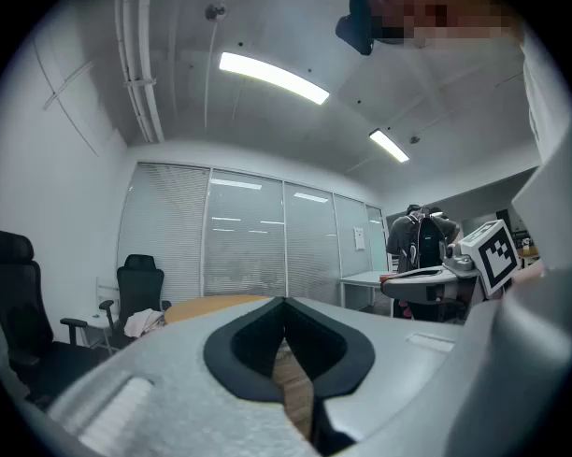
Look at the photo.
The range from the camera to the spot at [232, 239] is 1.7 m.
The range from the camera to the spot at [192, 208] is 1.6 m.
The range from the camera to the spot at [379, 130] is 1.7 m.
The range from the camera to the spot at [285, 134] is 2.6 m.
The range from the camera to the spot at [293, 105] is 2.0 m.
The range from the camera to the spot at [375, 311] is 2.3 m.
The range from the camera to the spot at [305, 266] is 2.1 m.
